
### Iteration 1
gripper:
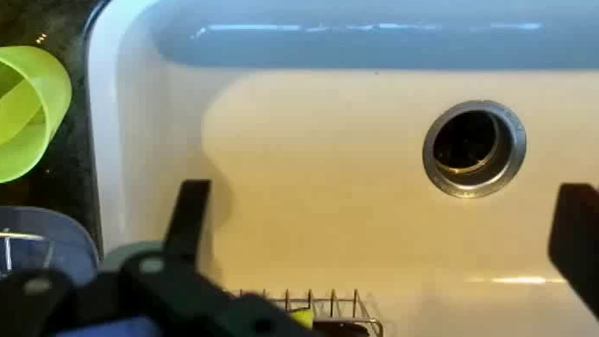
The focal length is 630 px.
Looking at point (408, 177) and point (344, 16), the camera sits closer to point (344, 16).
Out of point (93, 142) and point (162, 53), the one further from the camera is point (162, 53).
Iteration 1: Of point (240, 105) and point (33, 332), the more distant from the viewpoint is point (240, 105).

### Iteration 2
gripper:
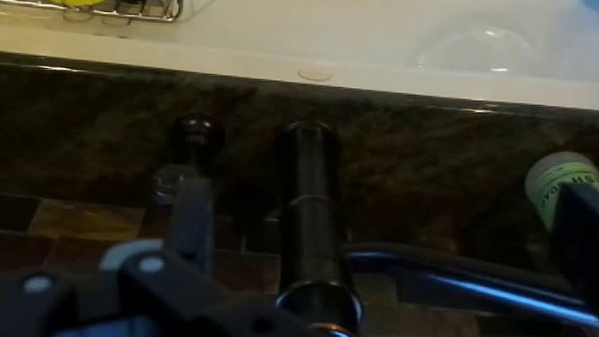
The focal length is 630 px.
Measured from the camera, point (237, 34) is 617 mm away.

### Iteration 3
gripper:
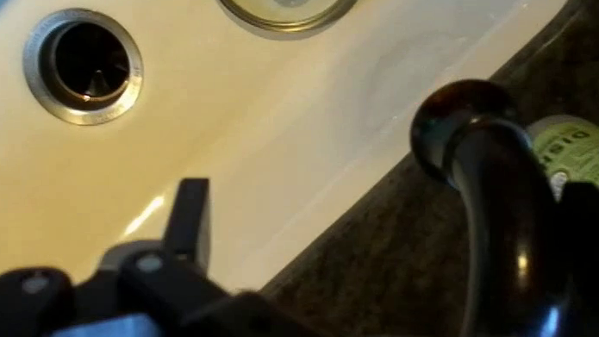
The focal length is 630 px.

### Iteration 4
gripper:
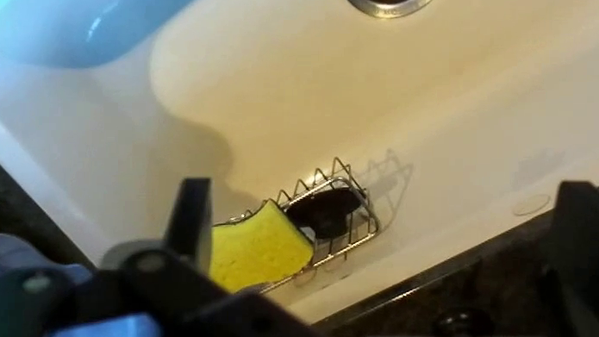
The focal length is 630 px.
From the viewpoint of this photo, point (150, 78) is 717 mm away.
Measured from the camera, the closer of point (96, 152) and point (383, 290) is point (383, 290).
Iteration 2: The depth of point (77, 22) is 568 mm.
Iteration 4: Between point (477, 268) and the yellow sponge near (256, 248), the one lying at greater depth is the yellow sponge near (256, 248).
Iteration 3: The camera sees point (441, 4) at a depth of 571 mm.
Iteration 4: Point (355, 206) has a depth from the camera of 613 mm.
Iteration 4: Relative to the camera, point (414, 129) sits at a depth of 692 mm.
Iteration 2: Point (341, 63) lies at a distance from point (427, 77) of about 80 mm.
